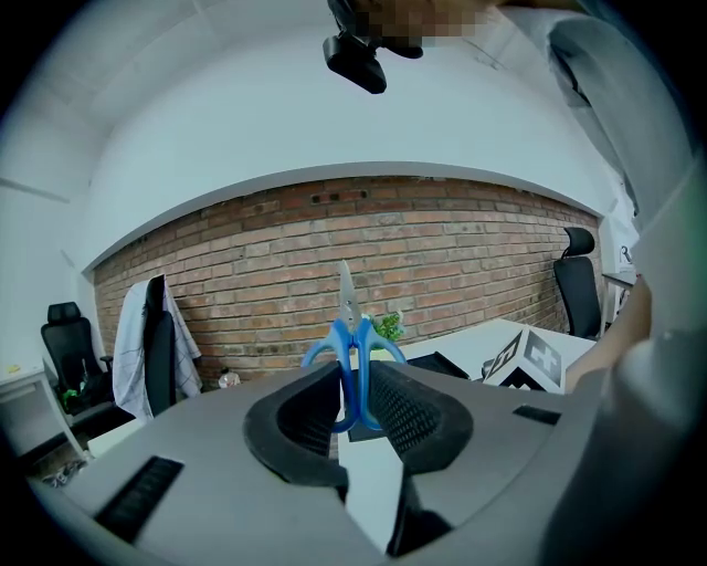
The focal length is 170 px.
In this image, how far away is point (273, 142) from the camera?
0.461 m

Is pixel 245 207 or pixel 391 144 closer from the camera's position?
pixel 391 144

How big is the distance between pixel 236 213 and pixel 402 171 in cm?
69.5

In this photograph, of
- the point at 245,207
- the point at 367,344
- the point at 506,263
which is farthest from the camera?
the point at 506,263

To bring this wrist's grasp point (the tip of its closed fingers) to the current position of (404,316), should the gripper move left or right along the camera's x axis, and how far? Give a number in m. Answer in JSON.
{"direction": "right", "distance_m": 0.205}

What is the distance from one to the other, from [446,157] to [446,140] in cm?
9.9

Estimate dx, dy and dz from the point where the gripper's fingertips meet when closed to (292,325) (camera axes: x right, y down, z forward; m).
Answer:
(-0.246, 0.113, 0.520)

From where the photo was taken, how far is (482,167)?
1.750 feet

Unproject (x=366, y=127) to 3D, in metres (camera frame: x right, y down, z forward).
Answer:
(0.051, -0.576, 0.484)

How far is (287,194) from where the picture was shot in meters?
0.602

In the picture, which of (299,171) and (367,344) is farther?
(299,171)

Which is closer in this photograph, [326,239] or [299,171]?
[299,171]

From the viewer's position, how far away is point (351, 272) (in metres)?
0.634

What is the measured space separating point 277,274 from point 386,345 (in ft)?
1.956

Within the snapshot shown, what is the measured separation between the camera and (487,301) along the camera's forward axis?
684 mm

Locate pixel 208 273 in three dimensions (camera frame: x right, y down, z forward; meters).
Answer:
(-0.624, -0.044, 0.594)

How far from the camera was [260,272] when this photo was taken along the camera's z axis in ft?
2.005

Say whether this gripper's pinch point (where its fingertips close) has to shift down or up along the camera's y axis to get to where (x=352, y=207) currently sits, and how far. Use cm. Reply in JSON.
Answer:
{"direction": "up", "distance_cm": 35.4}

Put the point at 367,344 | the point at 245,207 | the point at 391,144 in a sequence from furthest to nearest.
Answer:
1. the point at 245,207
2. the point at 391,144
3. the point at 367,344

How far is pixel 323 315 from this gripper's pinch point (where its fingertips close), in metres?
0.544

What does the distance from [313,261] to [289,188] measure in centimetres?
31.9

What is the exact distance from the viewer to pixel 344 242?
62.8 centimetres

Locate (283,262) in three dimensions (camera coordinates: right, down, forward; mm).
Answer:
(-266, -82, 616)

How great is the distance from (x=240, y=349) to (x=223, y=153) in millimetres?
808

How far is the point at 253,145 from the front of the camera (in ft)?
1.494

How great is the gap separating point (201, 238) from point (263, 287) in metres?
0.389

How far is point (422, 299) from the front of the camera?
658 mm
